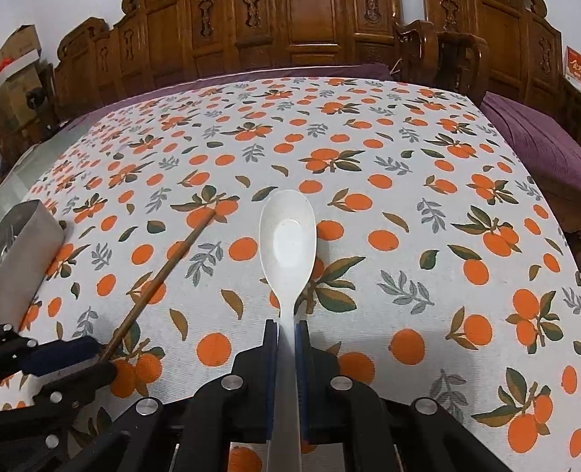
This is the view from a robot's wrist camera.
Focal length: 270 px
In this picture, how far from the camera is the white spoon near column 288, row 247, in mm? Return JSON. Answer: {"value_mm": 149}
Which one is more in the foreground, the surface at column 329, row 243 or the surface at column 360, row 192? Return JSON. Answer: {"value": "surface at column 329, row 243"}
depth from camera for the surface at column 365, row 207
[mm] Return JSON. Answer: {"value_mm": 208}
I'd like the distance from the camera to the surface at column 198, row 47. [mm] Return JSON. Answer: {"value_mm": 992}
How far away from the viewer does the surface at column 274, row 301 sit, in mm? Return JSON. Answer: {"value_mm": 160}
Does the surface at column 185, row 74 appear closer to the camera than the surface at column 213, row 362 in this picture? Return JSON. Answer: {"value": false}
